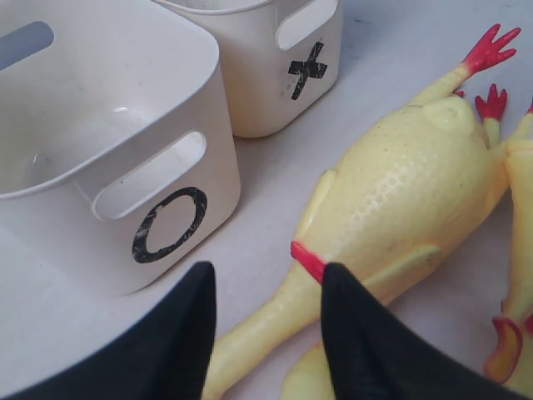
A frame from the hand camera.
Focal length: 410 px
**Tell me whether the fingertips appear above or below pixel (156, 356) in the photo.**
above

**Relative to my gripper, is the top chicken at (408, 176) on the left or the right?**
right

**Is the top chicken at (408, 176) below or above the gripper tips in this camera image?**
above

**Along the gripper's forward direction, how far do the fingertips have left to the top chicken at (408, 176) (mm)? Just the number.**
100

